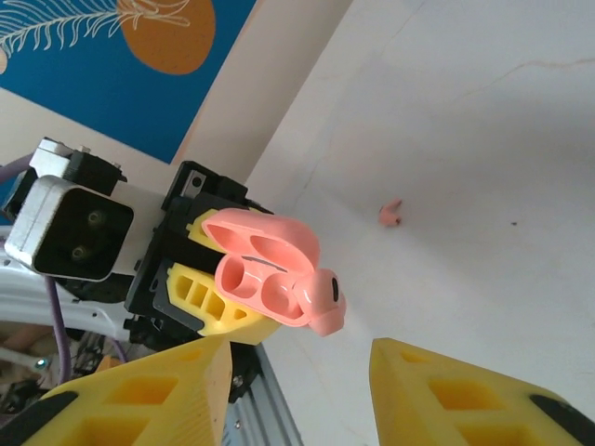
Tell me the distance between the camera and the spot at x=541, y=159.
27.7 cm.
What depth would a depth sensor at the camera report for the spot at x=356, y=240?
40.7 cm.
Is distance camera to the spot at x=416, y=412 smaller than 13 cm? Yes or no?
Yes.
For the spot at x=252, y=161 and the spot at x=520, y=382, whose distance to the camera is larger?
The spot at x=252, y=161.
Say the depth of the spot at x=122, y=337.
44.9 cm.
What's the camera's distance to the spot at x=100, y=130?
64.0 cm.
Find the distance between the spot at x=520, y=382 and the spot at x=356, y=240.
34.1 cm.
